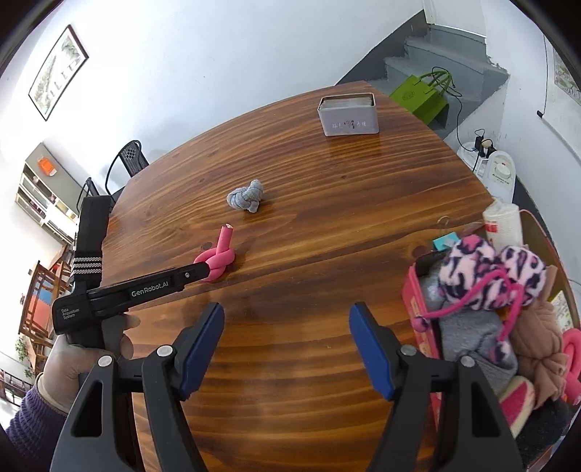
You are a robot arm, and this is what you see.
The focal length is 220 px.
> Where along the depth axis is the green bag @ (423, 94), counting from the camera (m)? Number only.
0.715
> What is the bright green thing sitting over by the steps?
A green bag
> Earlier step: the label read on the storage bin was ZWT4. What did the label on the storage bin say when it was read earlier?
The label on the storage bin said ZWT4.
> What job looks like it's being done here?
Tidying up rolled socks
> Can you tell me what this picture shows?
A hand and black gripper fingers reach over a wooden table with small bundles of fabric, a grey box and a bin full of soft items, with steps and chairs in the background.
